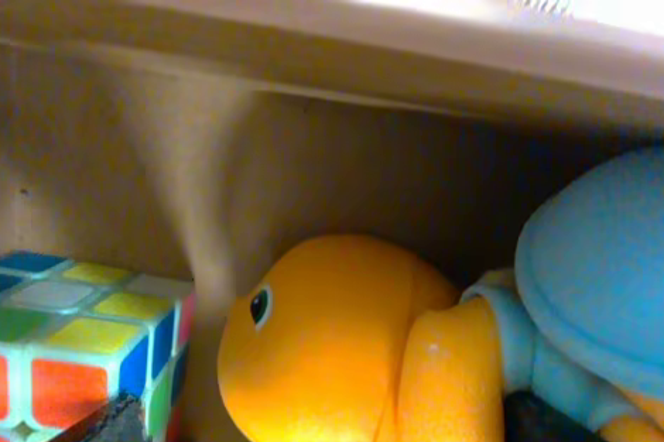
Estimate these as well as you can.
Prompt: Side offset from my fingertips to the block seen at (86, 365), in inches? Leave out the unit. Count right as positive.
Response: -1.8

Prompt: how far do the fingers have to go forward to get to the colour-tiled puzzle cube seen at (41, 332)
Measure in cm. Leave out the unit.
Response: 0.9

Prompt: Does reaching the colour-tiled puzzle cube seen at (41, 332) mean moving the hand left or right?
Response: left

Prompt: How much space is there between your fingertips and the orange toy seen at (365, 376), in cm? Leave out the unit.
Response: 1.3

